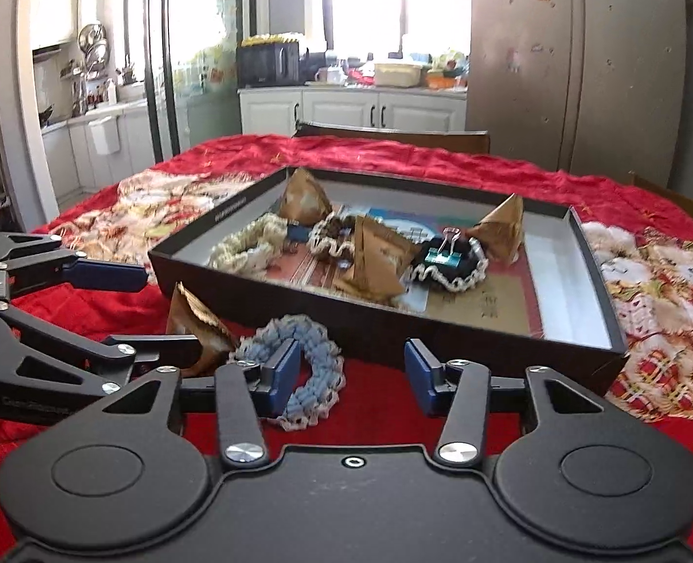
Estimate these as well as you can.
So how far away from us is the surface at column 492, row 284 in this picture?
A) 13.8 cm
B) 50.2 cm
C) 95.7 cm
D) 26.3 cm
D)
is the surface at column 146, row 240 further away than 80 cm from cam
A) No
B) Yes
A)
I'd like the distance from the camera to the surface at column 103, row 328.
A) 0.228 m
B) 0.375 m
A)
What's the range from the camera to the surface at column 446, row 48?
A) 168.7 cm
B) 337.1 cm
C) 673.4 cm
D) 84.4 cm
A)
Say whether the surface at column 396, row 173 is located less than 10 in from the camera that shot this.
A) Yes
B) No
B)
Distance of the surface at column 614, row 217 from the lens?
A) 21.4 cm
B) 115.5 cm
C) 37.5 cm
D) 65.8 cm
C)
